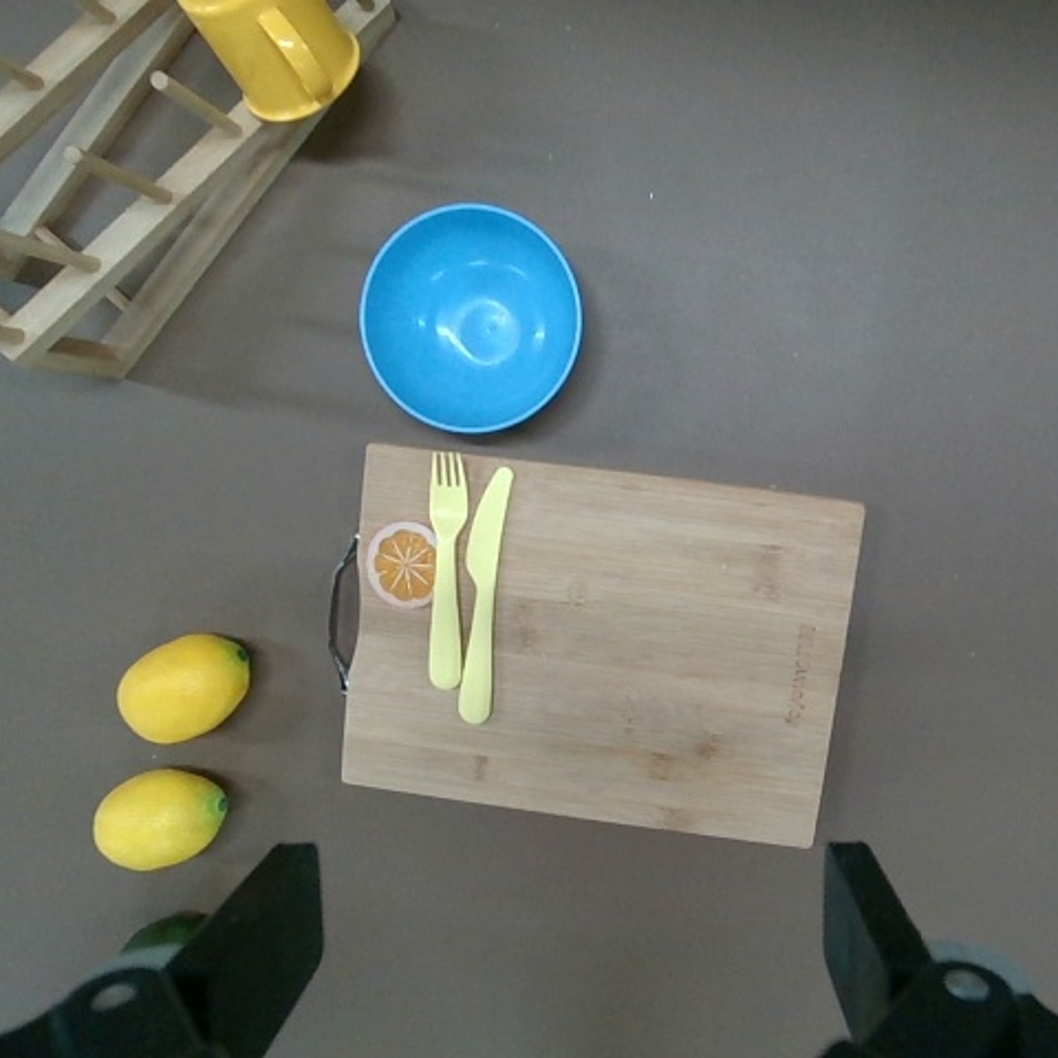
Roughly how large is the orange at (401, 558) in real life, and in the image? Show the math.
Real span ≈ 5.6 cm
Endpoints: (401, 523), (401, 607)
Span in the image = 607 - 523 = 84 px
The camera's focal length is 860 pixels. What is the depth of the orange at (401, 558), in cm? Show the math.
Distance from the camera = focal length * real span / span in the image = 860 * 5.6 / 84 = 57.3 cm
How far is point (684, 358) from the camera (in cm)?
55.8
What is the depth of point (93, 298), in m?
0.50
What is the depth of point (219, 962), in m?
0.11
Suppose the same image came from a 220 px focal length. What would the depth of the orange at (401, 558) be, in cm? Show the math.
Distance from the camera = focal length * real span / span in the image = 220 * 5.6 / 84 = 14.7 cm
